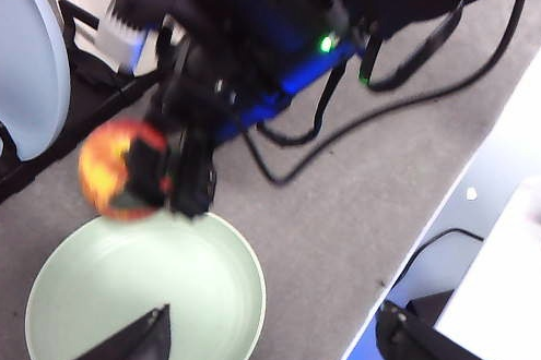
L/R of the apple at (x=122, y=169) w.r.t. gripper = left
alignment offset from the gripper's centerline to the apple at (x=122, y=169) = left by 0.11 metres, down by 0.02 metres
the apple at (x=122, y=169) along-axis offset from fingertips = 0.23 metres
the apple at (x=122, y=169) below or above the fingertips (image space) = above
